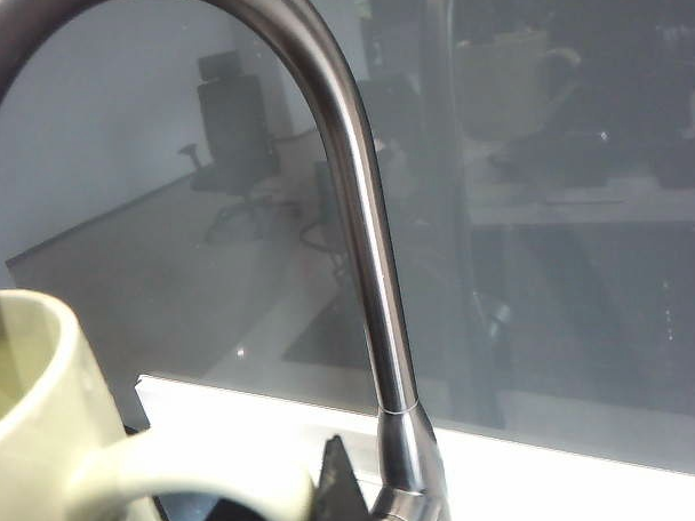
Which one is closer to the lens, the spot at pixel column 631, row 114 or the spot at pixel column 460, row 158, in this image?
spot at pixel column 631, row 114
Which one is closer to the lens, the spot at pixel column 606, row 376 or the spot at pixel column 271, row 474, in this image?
spot at pixel column 271, row 474
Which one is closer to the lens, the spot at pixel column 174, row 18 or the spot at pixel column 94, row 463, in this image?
spot at pixel column 94, row 463
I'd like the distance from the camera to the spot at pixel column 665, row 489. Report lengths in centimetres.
32.7
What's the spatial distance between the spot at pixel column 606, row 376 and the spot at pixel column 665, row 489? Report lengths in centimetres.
8.1
